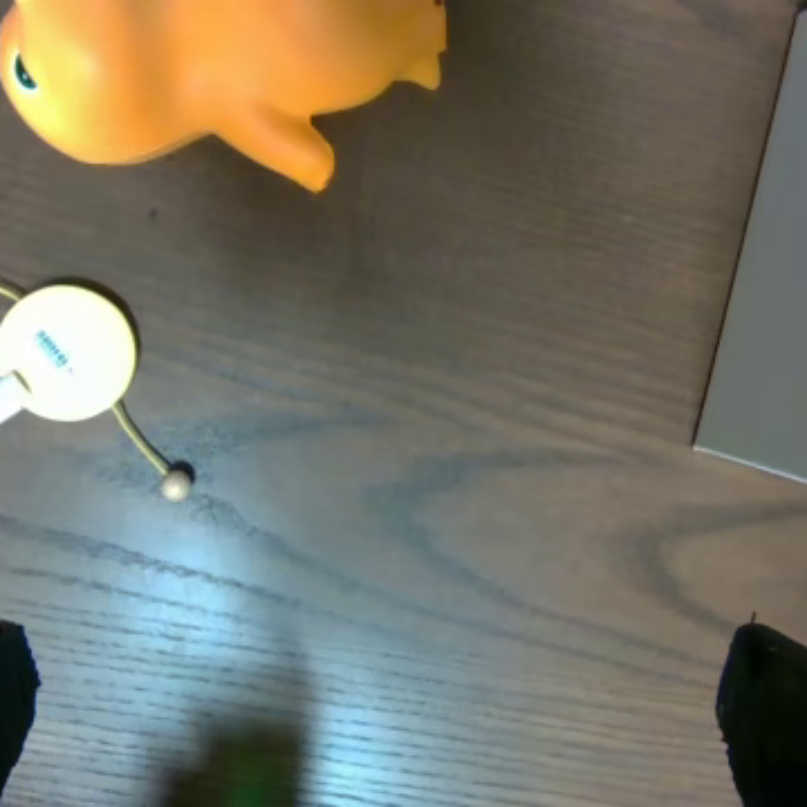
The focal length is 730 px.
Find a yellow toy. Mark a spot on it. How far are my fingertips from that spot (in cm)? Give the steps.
Where the fingertips would meet: at (358, 662), depth ≈ 9.5 cm
Yellow toy: at (140, 77), depth ≈ 21.3 cm
Ahead = object depth − fingertip depth = 21.3 − 9.5 = 11.8 cm
Right of the fingertips ≈ -6.6 cm
Down from the fingertips ≈ -13.0 cm
Total distance = √(ahead² + right² + down²) = √(11.8² + (-6.6)² + (-13.0)²) = 18.8 cm
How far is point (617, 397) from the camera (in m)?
0.306
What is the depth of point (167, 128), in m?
0.228
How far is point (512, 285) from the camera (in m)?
0.295
